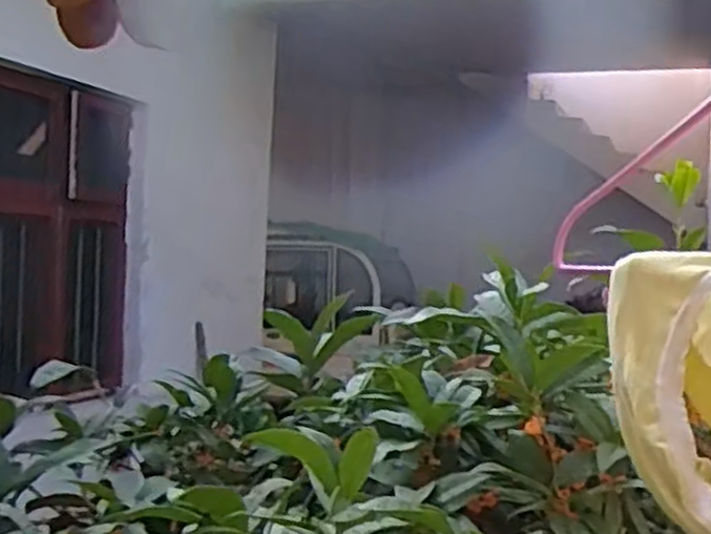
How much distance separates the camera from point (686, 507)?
1.247ft

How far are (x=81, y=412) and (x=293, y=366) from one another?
0.26m

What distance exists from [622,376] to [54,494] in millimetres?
658

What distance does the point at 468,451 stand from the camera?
0.76m

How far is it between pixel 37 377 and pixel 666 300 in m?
0.77

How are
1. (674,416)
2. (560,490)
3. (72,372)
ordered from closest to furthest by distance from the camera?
(674,416) < (560,490) < (72,372)

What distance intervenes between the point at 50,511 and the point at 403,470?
41.7cm

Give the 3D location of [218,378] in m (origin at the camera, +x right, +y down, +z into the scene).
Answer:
(-0.165, 0.139, 1.011)

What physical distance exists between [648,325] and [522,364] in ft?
0.65

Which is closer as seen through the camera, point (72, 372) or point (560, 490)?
point (560, 490)

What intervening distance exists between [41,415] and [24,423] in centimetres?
2.8

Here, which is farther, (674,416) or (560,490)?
(560,490)

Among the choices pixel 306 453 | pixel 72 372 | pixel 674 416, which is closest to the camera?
pixel 674 416

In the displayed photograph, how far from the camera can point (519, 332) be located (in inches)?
24.85

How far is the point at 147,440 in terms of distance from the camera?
1.04 m

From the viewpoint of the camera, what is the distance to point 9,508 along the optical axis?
83.9 cm

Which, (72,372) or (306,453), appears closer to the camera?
(306,453)

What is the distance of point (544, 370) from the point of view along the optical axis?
1.964 ft

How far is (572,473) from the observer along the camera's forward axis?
608 mm

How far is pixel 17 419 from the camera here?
3.005ft

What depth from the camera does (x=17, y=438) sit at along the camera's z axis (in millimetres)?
918

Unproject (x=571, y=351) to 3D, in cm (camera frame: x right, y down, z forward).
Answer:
(16.5, 6.4, 59.6)

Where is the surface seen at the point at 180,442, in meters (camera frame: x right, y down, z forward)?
(-0.227, 0.232, 1.085)
